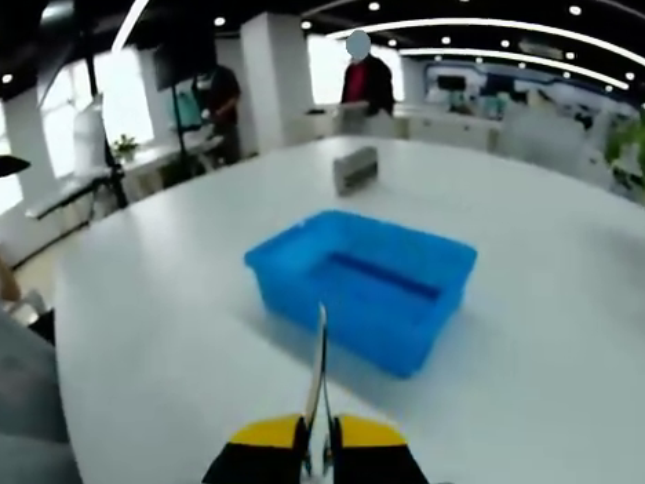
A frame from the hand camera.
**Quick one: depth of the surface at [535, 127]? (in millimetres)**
The camera is separated from the surface at [535, 127] by 1189mm.

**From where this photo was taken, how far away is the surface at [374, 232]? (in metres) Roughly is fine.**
The surface at [374, 232] has a depth from the camera of 0.29m.

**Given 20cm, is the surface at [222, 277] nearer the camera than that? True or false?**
false

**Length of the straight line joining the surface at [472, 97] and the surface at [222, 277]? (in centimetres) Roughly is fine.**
The direct distance between the surface at [472, 97] and the surface at [222, 277] works out to 553cm.

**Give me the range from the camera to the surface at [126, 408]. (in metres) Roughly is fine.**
The distance between the lens and the surface at [126, 408] is 0.16m.

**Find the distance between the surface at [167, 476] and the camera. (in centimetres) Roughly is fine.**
The estimated depth of the surface at [167, 476] from the camera is 12cm.

